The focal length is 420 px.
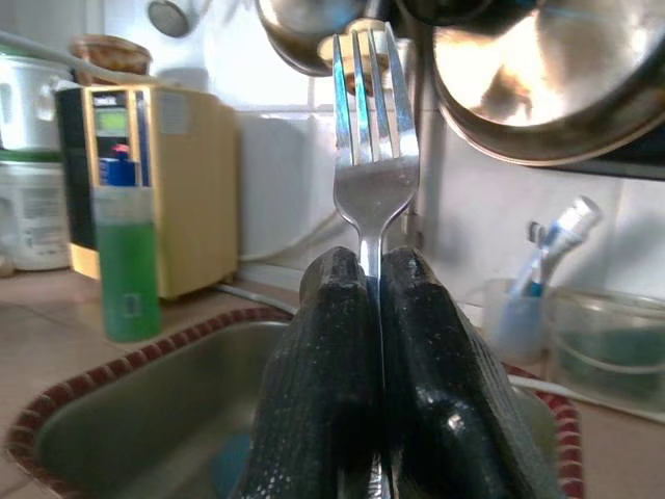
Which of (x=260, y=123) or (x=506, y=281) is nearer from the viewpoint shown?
(x=506, y=281)

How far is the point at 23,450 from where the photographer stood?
30.1cm

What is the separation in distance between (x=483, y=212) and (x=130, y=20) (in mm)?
696

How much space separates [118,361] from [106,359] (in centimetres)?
1.5

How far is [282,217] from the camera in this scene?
649 mm

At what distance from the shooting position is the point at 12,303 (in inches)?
22.04

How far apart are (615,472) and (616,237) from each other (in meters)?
0.24

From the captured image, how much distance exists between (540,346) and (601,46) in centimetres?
29.4

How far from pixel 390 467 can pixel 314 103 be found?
0.58 meters

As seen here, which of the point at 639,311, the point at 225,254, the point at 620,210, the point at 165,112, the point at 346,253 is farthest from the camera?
the point at 225,254

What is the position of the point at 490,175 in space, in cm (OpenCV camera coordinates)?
(18.7, -8.1, 49.5)

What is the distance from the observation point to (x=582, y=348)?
0.38 m

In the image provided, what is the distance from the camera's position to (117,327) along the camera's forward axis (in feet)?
1.51

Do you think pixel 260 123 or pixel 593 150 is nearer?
pixel 593 150

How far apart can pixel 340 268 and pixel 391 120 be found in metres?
0.07

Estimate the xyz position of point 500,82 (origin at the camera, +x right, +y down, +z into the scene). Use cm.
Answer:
(16.7, -16.0, 41.6)

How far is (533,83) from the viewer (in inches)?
15.59

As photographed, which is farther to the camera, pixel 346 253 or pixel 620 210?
pixel 620 210

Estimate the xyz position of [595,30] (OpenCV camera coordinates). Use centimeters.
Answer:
(22.6, -18.2, 35.8)

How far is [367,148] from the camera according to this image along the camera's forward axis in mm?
129

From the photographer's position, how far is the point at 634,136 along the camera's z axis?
0.38m

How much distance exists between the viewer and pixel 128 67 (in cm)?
62.0

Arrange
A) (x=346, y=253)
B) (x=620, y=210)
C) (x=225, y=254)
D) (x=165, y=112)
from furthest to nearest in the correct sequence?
(x=225, y=254), (x=165, y=112), (x=620, y=210), (x=346, y=253)
